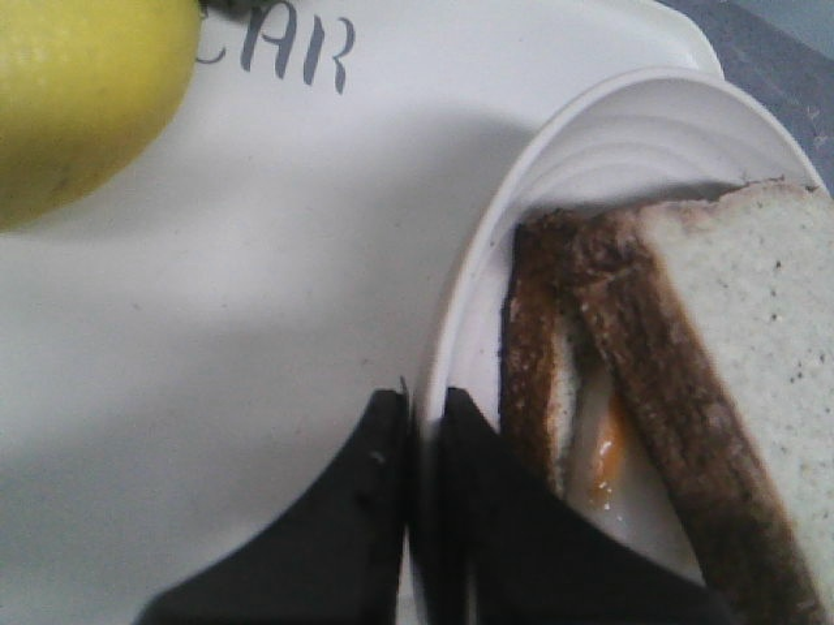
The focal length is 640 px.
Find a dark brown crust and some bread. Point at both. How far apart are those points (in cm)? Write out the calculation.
Dark brown crust: pixel (679, 404), depth ≈ 14.7 cm
Bread: pixel (705, 298), depth ≈ 15.3 cm
Difference in the image plane ≈ 2.5 cm
Depth difference = 15.3 − 14.7 = 0.6 cm
Distance = √(difference in the image plane² + depth difference²) = √(2.5² + 0.6²) = 2.6 cm
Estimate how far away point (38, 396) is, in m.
0.15
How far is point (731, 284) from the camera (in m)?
0.16
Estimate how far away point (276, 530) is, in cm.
7.4
